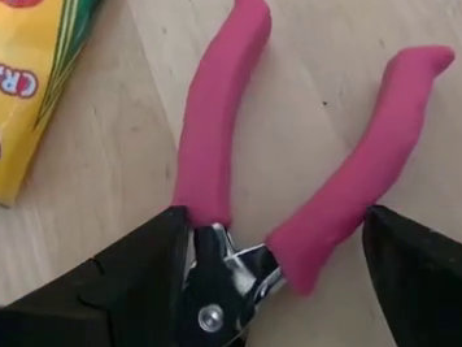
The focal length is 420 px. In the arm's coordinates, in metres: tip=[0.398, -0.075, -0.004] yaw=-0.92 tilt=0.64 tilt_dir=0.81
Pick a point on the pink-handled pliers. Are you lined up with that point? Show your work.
Pink-handled pliers: at (345, 200)
Going straight down, the gripper lands at: (274, 223)
Gap right in the picture: about 0.015 m
Gap up in the picture: about 0.002 m
Picture right, in the arm's axes = (cos(yaw), sin(yaw)) = (cos(-0.92), sin(-0.92)) = (0.606, -0.796)
Picture up, in the arm's axes = (-sin(yaw), cos(yaw)) = (0.796, 0.606)
Move = gap right * picture right + gap up * picture up = 0.015 * (0.606, -0.796) + 0.002 * (0.796, 0.606) = (0.011, -0.011) m
Goal = tip + move = (0.398, -0.075) + (0.011, -0.011) = (0.409, -0.086) m
Length of the move = sqrt(0.011^2 + (-0.011)^2) = 0.016 m
Lined up (within 0.02 m)? 0.016 < 0.02, so yes
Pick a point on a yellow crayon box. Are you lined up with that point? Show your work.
Yellow crayon box: at (4, 69)
Going straight down, the gripper lands at: (274, 223)
Gap right in the picture: about -0.069 m
Gap up in the picture: about 0.039 m
Picture right, in the arm's axes = (cos(yaw), sin(yaw)) = (cos(-0.92), sin(-0.92)) = (0.606, -0.796)
Picture up, in the arm's axes = (-sin(yaw), cos(yaw)) = (0.796, 0.606)
Move = gap right * picture right + gap up * picture up = -0.069 * (0.606, -0.796) + 0.039 * (0.796, 0.606) = (-0.011, 0.079) m
Goal = tip + move = (0.398, -0.075) + (-0.011, 0.079) = (0.387, 0.004) m
Length of the move = sqrt((-0.011)^2 + 0.079^2) = 0.080 m
Lined up (within 0.02 m)? 0.080 >= 0.02, so no
